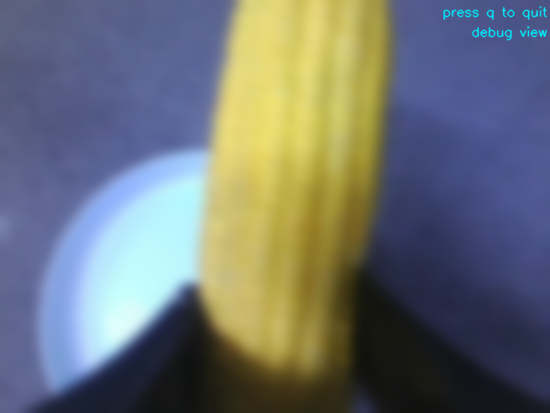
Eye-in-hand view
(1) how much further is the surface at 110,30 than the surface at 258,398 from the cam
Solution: 24.5 centimeters
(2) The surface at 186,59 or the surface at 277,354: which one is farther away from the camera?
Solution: the surface at 186,59
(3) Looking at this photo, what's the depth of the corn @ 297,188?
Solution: 9.3 centimeters
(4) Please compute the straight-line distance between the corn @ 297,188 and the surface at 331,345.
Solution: 3.6 centimeters
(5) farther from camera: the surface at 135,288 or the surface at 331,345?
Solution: the surface at 135,288
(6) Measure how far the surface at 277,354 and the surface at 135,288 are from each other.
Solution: 20.0 centimeters
